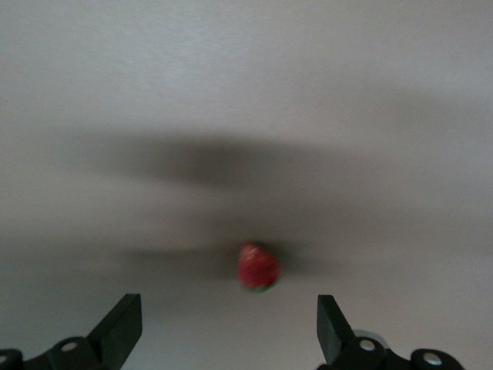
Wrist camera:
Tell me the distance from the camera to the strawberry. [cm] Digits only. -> 22.2
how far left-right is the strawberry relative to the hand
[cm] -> right: 1.8
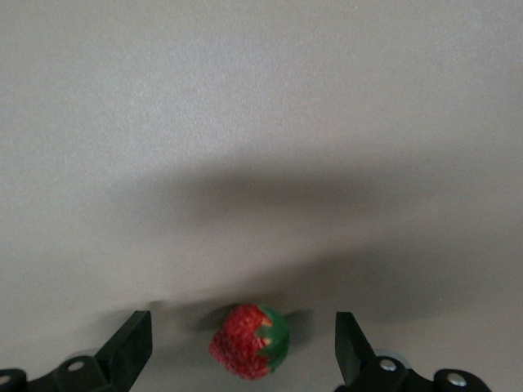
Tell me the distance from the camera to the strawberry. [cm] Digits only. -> 14.3
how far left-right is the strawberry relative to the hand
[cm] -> right: 0.4
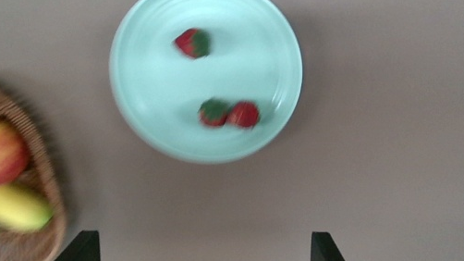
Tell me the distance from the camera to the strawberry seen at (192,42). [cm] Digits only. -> 35.7
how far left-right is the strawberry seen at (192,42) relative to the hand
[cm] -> left: 2.6
